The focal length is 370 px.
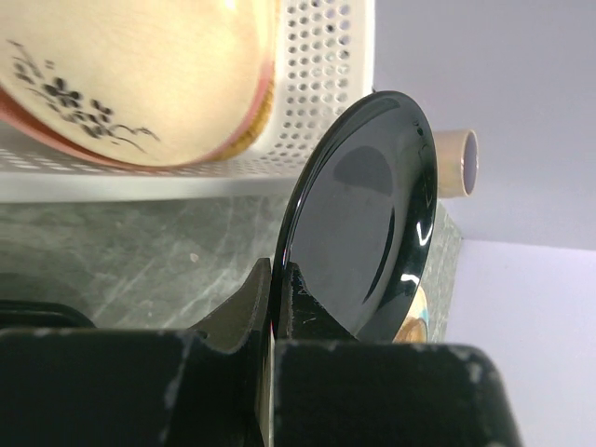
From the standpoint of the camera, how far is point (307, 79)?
1.025 feet

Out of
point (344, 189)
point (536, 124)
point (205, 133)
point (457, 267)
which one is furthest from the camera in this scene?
point (457, 267)

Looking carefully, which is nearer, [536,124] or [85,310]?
[85,310]

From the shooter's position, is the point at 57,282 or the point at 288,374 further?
the point at 57,282

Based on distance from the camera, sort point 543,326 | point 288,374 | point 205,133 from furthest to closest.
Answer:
point 543,326 > point 205,133 > point 288,374

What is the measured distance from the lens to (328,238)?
176 millimetres

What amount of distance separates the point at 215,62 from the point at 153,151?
0.061 meters

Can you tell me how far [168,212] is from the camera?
0.257 m

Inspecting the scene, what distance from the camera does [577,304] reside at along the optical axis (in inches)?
30.77

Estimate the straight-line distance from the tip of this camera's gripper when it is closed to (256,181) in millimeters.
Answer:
68

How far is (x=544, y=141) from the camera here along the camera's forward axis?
0.492 m

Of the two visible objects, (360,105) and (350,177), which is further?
(350,177)

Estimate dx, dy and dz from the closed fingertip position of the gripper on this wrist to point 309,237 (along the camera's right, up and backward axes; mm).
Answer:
(12, 12, -12)

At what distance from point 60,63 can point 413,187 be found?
192mm

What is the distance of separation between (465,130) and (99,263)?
16.67 inches

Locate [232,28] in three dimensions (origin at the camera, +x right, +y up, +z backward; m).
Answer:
(-0.036, 0.109, -0.200)

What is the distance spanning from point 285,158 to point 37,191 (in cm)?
19.5

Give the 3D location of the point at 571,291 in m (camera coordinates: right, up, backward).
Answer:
(0.606, -0.144, -0.795)

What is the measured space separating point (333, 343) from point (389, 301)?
21.6cm

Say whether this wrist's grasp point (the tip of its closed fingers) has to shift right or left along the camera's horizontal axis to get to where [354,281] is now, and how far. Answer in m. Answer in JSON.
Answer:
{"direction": "right", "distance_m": 0.039}

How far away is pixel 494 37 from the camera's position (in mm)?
359

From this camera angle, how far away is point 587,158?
19.72 inches

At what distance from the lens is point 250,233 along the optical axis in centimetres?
32.3

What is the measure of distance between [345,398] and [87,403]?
22 mm

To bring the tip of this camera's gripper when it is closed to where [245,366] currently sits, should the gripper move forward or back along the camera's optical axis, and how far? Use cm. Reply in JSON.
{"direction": "back", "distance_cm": 9.9}

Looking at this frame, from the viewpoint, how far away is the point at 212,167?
21.2cm

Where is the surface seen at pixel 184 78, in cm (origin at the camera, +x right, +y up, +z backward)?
(-5.6, 7.4, -18.2)
